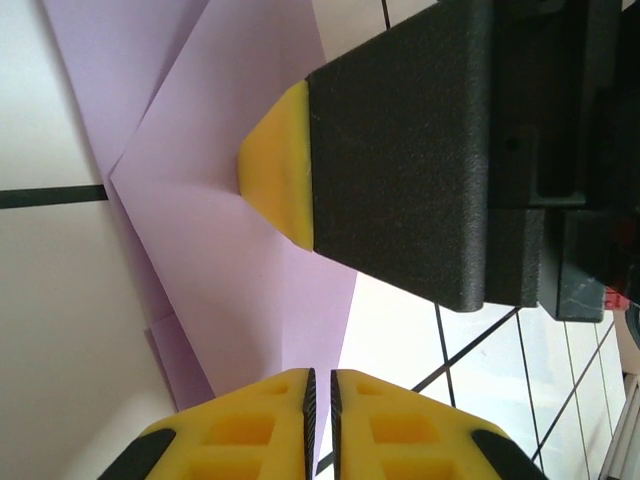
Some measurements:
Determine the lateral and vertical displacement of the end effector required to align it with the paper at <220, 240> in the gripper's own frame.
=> 31 millimeters left and 20 millimeters up
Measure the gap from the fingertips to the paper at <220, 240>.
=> approx. 52 millimeters
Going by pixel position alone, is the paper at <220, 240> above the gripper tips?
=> yes
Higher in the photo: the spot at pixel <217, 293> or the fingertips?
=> the spot at pixel <217, 293>
